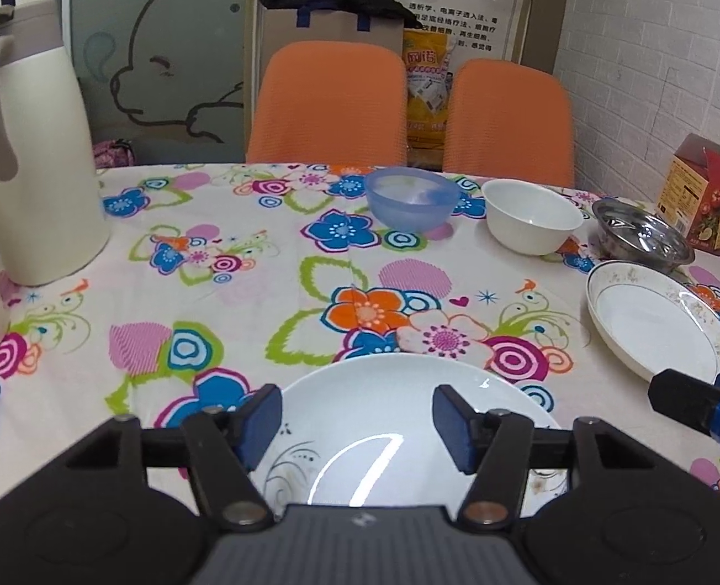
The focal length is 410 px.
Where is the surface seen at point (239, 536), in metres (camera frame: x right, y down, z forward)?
(-0.019, 0.038, 0.053)

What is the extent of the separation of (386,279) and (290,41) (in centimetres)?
102.0

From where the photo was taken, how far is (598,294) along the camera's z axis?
0.336 metres

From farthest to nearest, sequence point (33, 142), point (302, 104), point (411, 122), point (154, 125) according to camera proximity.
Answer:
1. point (154, 125)
2. point (411, 122)
3. point (302, 104)
4. point (33, 142)

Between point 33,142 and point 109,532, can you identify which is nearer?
point 109,532

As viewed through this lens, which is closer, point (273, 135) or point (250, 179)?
point (250, 179)

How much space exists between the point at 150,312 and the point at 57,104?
0.656ft

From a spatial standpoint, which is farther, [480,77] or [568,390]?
[480,77]

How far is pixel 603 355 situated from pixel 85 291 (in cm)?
44.8

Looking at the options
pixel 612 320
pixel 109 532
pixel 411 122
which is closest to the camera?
pixel 109 532

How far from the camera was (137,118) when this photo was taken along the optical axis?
4.407ft

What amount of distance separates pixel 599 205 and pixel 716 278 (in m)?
0.230

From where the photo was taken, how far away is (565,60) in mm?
1148

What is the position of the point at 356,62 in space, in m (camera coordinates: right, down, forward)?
(-0.011, -0.533, 0.850)

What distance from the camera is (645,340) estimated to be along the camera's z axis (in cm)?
30.8

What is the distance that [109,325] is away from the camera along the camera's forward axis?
0.279 m

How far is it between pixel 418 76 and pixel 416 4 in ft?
0.921

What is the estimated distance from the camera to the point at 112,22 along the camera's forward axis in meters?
1.088

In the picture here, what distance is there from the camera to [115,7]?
3.449 feet

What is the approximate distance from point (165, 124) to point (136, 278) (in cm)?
134.7

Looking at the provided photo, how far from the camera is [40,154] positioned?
0.249m

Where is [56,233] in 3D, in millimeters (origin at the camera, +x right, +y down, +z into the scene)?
(-275, -53, 295)

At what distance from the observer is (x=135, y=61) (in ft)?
3.951
